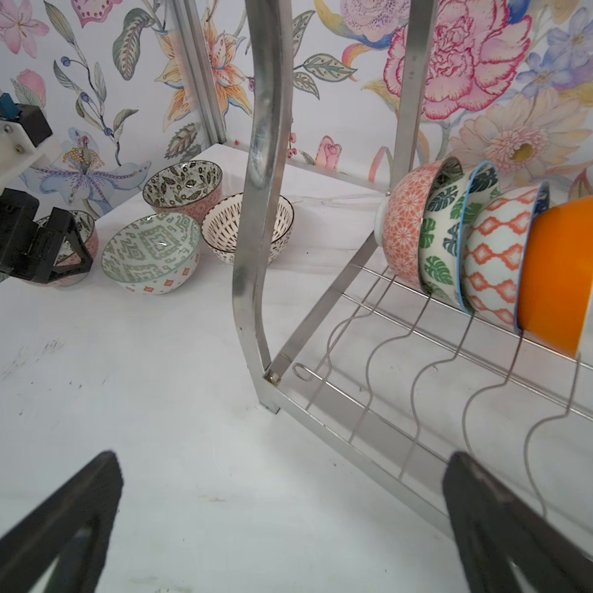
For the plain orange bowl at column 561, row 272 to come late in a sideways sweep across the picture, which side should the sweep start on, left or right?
Left.

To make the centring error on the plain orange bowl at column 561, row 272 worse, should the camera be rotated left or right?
Left.

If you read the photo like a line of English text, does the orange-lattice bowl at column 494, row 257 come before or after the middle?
After.

